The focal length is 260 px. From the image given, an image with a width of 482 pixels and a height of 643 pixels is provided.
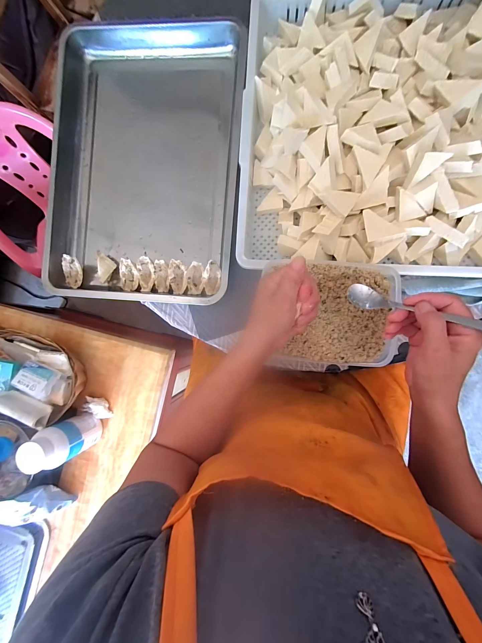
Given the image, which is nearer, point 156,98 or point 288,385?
point 288,385

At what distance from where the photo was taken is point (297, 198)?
16.95 inches

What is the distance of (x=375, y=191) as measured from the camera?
0.390 metres

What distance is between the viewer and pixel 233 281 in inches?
18.99

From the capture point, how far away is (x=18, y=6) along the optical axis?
922 mm

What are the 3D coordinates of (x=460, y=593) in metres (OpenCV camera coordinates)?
(0.144, 0.178, 0.170)

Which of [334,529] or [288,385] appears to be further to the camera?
[288,385]

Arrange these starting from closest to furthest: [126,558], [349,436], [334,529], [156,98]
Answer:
[126,558], [334,529], [349,436], [156,98]

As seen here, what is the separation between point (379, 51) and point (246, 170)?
0.278 metres

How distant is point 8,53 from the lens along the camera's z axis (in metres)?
0.947

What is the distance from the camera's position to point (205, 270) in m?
0.448

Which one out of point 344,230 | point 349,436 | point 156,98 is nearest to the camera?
point 349,436

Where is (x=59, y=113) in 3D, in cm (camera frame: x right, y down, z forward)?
(-33.9, -38.8, 48.5)

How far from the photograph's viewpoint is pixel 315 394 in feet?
1.438

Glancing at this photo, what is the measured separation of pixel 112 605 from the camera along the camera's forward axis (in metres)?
0.152

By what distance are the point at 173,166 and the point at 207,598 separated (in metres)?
0.584

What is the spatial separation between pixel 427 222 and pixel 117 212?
53.9 cm

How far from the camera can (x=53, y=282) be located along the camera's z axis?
0.485 meters

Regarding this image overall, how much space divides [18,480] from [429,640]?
0.696 metres

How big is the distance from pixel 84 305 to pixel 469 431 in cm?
180.6

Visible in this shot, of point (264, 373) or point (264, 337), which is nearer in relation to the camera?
point (264, 337)

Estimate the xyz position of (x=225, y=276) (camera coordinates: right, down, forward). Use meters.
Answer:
(-0.026, -0.075, 0.430)

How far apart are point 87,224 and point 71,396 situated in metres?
0.374
